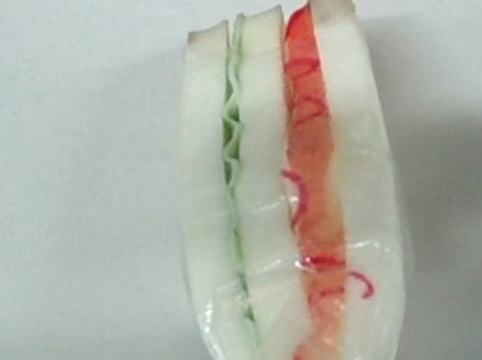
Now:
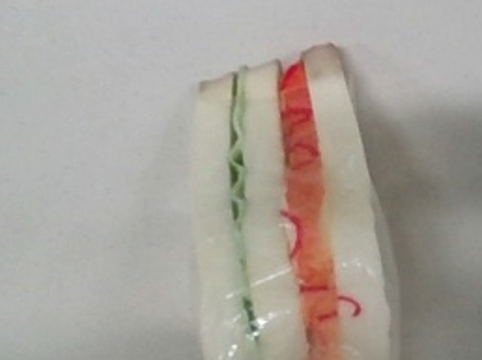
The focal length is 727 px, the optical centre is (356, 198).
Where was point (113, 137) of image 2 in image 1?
[143, 142]
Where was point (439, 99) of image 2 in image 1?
[453, 109]
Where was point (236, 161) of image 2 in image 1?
moved
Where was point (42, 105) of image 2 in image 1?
[76, 112]
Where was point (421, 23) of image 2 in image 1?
[436, 37]
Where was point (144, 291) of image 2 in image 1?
[170, 290]
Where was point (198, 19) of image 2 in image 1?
hidden
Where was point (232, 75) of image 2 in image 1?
moved
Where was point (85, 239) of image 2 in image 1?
[114, 240]
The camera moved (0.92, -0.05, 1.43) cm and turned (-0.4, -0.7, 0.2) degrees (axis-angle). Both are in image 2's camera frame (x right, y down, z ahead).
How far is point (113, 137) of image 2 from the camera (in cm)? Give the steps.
In image 1: (143, 142)
Lens distortion: small
With the camera's turn undone = (143, 142) rotated by (0.4, 0.7, -0.2) degrees = (152, 138)
Shift in x = 152 - 113 = 39 px
Pixels from centre = 152 - 356 = -204 px
Depth = (focal length × move right - pixels from centre × move ahead) / shift = (727 × 0.92 - (-204) × 1.43) / 39 = (668.84 - (-291.72)) / 39 = 960.56 / 39 = 24.6 cm
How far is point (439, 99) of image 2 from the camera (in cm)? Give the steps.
In image 1: (453, 109)
Lens distortion: small
With the camera's turn undone = (453, 109) rotated by (0.4, 0.7, -0.2) degrees = (462, 103)
Shift in x = 462 - 439 = 23 px
Pixels from centre = 462 - 356 = 106 px
Depth = (focal length × move right - pixels from centre × move ahead) / shift = (727 × 0.92 - 106 × 1.43) / 23 = (668.84 - 151.58) / 23 = 517.26 / 23 = 22.5 cm
